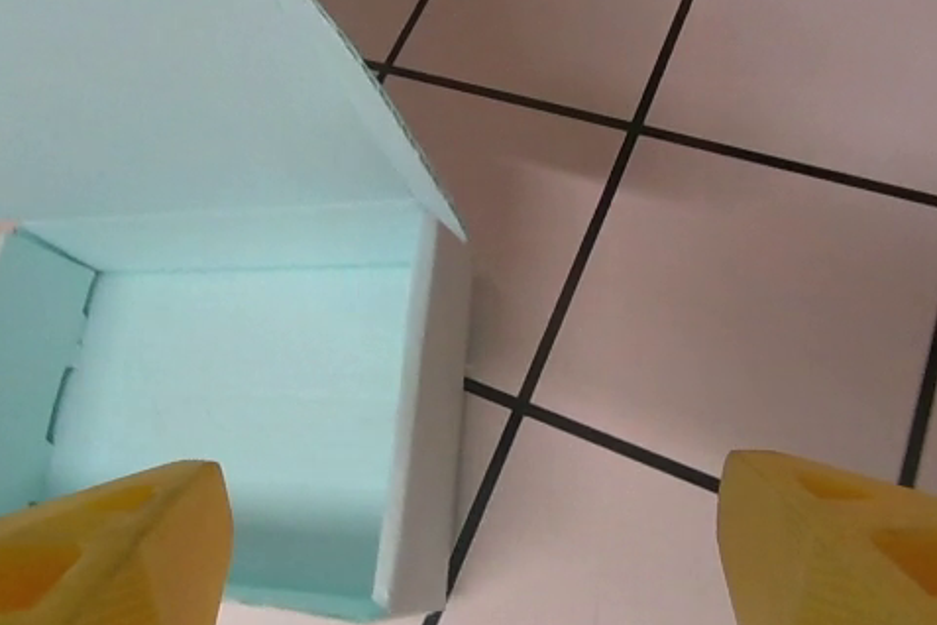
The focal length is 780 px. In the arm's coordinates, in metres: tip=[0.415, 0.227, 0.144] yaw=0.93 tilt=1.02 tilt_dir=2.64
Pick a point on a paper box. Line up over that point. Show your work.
Paper box: pixel (71, 54)
Spot straight below the gripper: (587, 591)
Offset right in the image ≈ -0.081 m
Offset up in the image ≈ 0.090 m
Image right, in the arm's axes = (cos(yaw), sin(yaw)) = (cos(0.93), sin(0.93)) = (0.598, 0.802)
Image up, in the arm's axes = (-sin(yaw), cos(yaw)) = (-0.802, 0.598)
Move = offset right · image right + offset up · image up = -0.081 · (0.598, 0.802) + 0.090 · (-0.802, 0.598) = (-0.121, -0.011) m
Target = tip + move = (0.415, 0.227) + (-0.121, -0.011) = (0.294, 0.216) m
Length of the move = √((-0.121)² + (-0.011)²) = 0.121 m
Lined up to begin with (within 0.02 m)? 0.121 ≥ 0.02, so no
